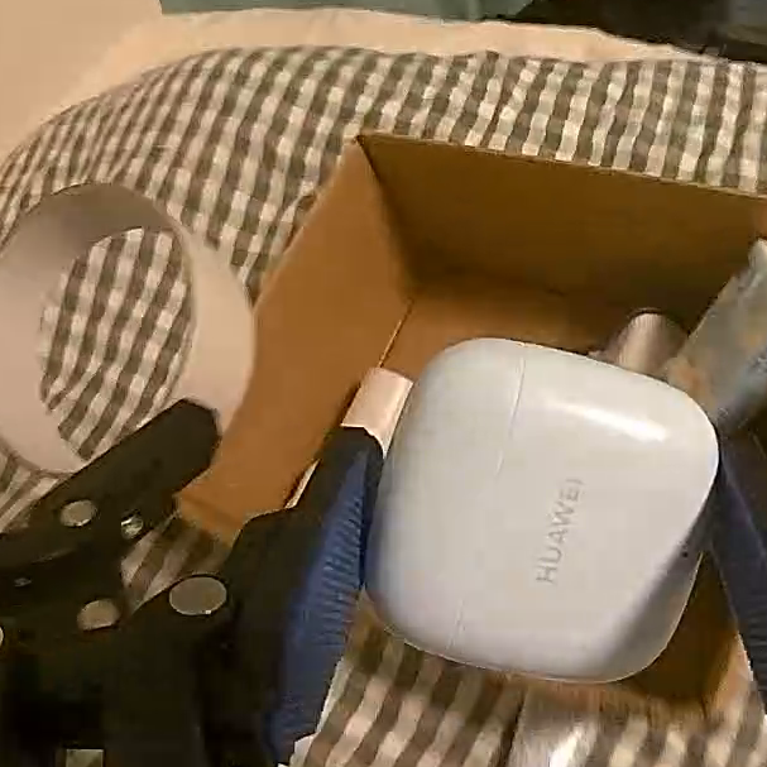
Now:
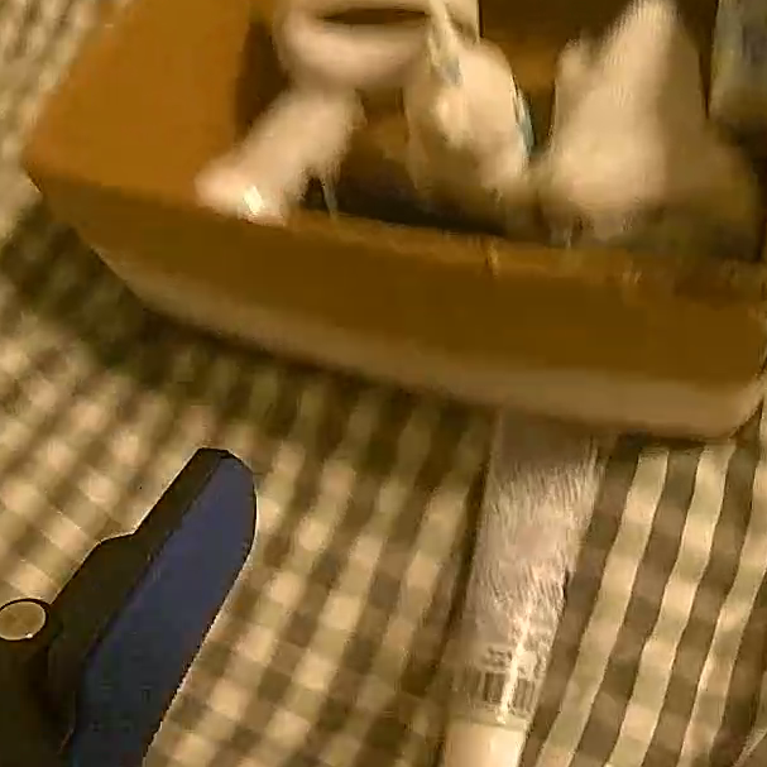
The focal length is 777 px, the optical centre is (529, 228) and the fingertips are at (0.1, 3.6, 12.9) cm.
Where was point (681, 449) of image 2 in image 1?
[658, 718]
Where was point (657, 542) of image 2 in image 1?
out of view
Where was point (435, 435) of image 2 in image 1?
[481, 688]
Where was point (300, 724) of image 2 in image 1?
out of view
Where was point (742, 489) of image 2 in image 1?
[697, 751]
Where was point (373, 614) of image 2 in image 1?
out of view
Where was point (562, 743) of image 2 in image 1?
out of view
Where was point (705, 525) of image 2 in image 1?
out of view
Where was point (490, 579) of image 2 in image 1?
out of view
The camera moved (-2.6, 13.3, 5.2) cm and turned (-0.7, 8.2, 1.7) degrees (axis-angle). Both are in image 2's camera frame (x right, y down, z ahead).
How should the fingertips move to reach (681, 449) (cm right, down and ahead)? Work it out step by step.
Same point in image 1: (658, 718)
Lens distortion: too large to triangulate
Estimated depth ≈ 22.8 cm
Right of the camera ≈ 4.7 cm
Down from the camera ≈ 6.8 cm
From the fingertips = (right, down, depth) - fingertips = (4.7, 6.8, 22.8) - (0.1, 3.6, 12.9) = (4.6, 3.2, 9.9) cm
Would closing now pinch that exact spot? no
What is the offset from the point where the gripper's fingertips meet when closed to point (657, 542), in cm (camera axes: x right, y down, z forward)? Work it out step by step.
Same point in image 1: out of view, so can't triangulate
Estimated depth ≈ 21.5 cm
Right of the camera ≈ 3.8 cm
Down from the camera ≈ 9.3 cm
From the fingertips = (right, down, depth) - fingertips = (3.8, 9.3, 21.5) - (0.1, 3.6, 12.9) = (3.7, 5.7, 8.6) cm
Would closing now pinch that exact spot? no
